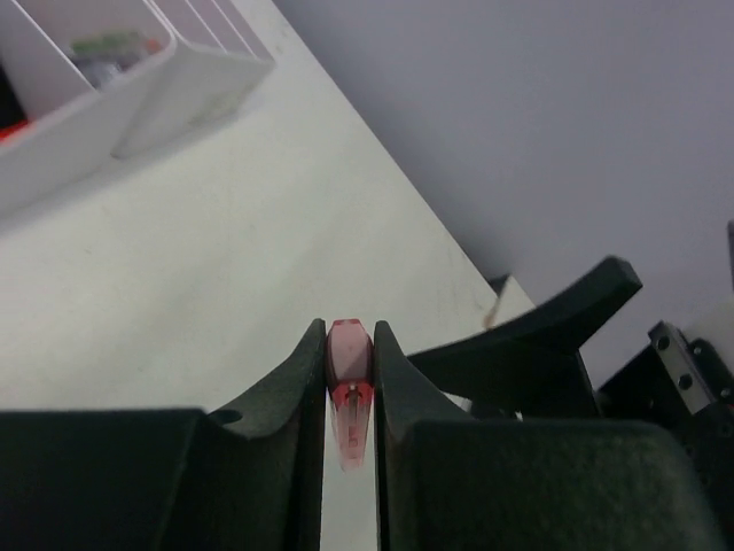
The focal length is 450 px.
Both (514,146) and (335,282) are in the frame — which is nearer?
(335,282)

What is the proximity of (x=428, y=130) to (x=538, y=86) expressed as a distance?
14.6 centimetres

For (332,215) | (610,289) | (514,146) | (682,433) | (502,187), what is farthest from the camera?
(502,187)

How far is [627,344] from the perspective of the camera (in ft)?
2.081

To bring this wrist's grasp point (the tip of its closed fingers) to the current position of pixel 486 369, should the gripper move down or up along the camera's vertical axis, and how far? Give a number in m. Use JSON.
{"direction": "down", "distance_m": 0.020}

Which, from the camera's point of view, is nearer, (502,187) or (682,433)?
(682,433)

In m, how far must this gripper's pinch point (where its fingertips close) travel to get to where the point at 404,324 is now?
0.342

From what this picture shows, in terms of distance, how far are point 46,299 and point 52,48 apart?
149 mm

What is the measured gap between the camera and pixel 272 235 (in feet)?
1.368

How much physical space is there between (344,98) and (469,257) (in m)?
0.287

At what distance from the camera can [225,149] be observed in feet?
1.369

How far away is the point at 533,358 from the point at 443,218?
457 mm

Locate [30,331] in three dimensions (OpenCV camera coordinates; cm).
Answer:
(-21.2, 3.2, 27.3)

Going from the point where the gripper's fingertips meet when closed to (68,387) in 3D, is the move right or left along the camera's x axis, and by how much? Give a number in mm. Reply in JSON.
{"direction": "left", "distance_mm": 182}

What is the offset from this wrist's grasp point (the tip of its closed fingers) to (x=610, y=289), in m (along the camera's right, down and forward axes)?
(0.112, -0.020, 0.047)

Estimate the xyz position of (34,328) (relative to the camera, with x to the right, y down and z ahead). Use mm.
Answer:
(-211, 31, 275)

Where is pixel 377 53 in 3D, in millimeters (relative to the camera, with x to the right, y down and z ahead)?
(5, -289, 570)

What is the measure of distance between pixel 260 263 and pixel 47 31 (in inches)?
8.35

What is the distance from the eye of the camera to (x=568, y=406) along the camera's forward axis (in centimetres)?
21.4

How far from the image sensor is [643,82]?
46.3 cm

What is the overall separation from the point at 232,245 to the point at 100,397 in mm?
156

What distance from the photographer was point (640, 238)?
0.548 metres

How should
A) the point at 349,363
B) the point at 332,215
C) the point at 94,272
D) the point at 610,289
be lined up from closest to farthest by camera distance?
1. the point at 349,363
2. the point at 610,289
3. the point at 94,272
4. the point at 332,215

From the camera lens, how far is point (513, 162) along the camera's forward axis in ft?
1.862

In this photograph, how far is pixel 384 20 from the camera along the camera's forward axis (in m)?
0.545

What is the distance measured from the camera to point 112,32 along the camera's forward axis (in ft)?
0.853

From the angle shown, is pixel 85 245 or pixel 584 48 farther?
pixel 584 48
